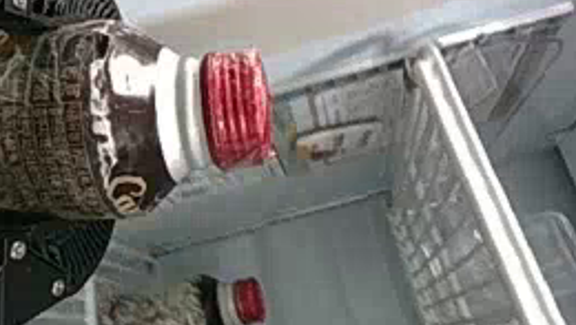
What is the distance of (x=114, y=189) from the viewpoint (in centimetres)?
13.1

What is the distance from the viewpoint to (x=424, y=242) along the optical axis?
42.4 cm

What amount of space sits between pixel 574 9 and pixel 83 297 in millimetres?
407

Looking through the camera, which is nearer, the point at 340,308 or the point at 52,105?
the point at 52,105

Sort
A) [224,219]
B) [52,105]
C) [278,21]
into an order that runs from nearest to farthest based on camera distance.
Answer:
[52,105], [278,21], [224,219]

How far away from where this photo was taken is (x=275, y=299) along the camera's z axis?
55.1 cm

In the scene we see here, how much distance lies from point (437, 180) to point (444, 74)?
105 millimetres

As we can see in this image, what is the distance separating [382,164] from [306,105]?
17.0 cm

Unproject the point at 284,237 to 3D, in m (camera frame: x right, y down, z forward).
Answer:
(-0.004, 0.086, 0.567)

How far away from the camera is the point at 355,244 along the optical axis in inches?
21.92

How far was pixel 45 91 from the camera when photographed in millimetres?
123

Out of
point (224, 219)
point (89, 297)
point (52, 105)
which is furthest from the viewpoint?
point (224, 219)

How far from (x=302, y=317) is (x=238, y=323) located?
0.159 m

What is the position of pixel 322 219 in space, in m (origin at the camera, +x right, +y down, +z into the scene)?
(0.039, 0.066, 0.566)

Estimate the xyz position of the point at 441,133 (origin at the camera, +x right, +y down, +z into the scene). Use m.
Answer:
(0.074, -0.014, 0.234)

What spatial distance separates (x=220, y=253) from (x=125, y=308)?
7.11 inches

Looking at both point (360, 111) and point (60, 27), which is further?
point (360, 111)

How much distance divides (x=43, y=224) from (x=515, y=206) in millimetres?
518

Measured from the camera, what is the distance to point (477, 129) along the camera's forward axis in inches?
16.98

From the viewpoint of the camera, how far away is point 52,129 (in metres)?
0.123

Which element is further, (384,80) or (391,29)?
(384,80)

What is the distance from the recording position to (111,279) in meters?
0.458

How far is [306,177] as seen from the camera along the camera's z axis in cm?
44.5
